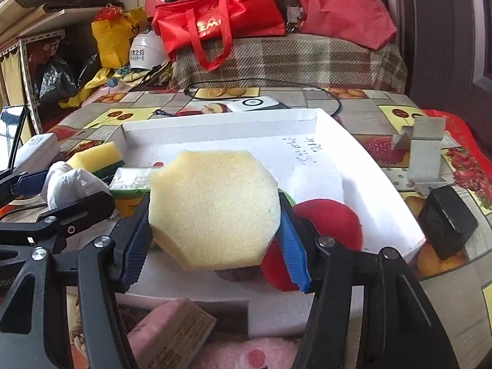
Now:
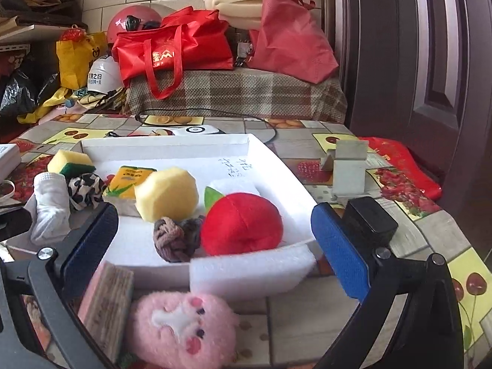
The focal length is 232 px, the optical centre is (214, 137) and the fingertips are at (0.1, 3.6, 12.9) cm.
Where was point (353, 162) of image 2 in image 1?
[430, 142]
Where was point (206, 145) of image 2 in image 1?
[266, 123]
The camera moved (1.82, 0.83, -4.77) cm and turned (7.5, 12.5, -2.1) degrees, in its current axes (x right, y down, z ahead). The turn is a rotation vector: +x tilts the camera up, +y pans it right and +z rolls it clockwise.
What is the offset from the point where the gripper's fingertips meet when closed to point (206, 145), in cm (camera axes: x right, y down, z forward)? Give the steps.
Same point in image 1: (266, 123)
Lens distortion: too large to triangulate
Depth by eye ~ 36.9 cm
Right of the camera ~ -1.4 cm
Down from the camera ~ 1.4 cm
Offset = (right, down, depth) - fingertips = (-1.4, 1.4, 36.9) - (0.1, 3.6, 12.9) = (-1.5, -2.2, 24.0) cm
Is that point where the fingertips would close? no
